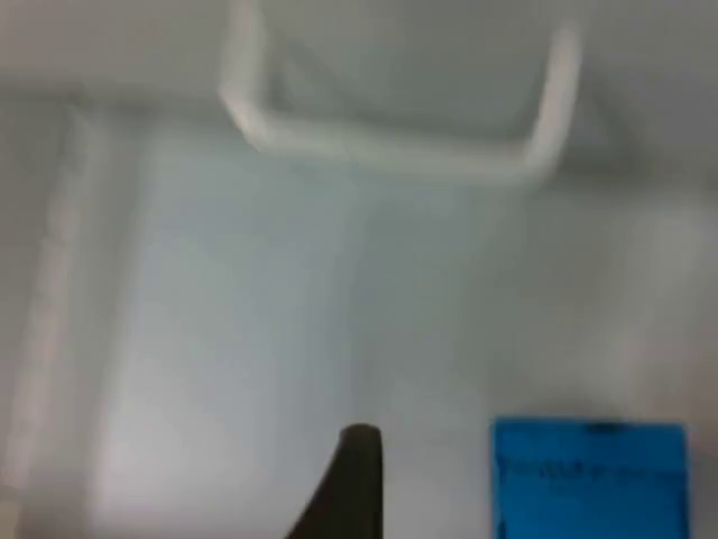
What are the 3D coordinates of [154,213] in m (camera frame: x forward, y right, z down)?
(0.286, -0.085, -0.031)

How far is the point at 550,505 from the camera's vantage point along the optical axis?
0.621ft

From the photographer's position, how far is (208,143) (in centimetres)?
26.8

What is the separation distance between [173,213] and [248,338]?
2.43 inches

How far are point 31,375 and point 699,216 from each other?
262mm

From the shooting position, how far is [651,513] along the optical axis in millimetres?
184

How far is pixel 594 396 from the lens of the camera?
0.820ft

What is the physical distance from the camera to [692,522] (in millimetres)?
233

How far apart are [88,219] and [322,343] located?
0.370ft

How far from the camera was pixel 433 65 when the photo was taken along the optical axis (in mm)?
147

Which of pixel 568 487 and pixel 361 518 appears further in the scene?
pixel 568 487

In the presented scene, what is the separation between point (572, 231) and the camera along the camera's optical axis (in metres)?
0.25

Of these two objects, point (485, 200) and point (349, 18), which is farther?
point (485, 200)

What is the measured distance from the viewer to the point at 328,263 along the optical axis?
0.27 metres

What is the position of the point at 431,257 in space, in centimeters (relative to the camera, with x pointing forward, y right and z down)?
(26.6, 2.9, -1.2)

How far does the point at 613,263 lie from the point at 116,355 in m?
0.20

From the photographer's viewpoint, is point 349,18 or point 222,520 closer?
point 349,18
